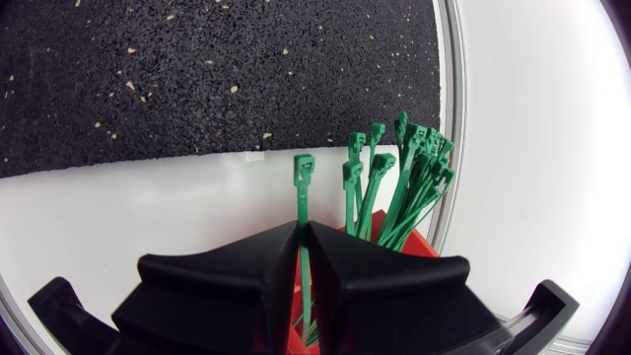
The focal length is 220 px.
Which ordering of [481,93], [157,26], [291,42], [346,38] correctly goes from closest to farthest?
1. [157,26]
2. [291,42]
3. [346,38]
4. [481,93]

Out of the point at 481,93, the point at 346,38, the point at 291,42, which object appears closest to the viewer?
the point at 291,42

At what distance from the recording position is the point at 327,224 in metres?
0.215

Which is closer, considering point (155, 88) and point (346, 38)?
point (155, 88)

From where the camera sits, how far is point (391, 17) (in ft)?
0.679

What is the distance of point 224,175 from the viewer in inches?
5.75

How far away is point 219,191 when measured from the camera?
0.146 metres

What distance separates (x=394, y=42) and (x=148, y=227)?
0.959 feet

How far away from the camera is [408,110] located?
25.4 cm

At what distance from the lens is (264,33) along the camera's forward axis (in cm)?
13.0

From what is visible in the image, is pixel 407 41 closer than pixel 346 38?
No

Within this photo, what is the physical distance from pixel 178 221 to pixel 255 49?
0.125 meters

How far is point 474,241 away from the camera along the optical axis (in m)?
0.376

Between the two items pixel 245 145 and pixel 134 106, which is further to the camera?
pixel 245 145

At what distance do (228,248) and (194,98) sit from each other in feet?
0.311

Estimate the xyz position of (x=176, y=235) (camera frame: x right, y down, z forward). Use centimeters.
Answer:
(-8.9, 4.8, 13.1)

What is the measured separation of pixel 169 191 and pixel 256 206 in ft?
0.221

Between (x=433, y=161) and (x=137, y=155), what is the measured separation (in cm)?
17.7

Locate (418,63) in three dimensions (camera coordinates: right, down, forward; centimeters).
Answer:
(15.3, -14.0, 25.6)

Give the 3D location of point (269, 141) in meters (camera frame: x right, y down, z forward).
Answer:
(-0.025, -0.017, 0.149)

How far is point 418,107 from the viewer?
10.62 inches

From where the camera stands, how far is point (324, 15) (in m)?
0.154

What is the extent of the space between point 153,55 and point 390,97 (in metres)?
0.222
